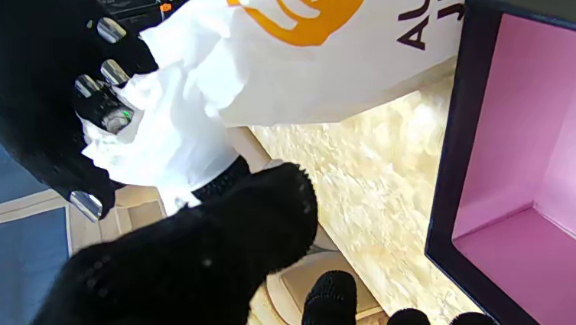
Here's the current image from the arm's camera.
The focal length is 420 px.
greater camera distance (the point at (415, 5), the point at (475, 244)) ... the point at (475, 244)
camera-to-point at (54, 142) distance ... 8.0 inches
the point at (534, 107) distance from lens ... 8.1 inches
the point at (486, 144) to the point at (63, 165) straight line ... 8.2 inches
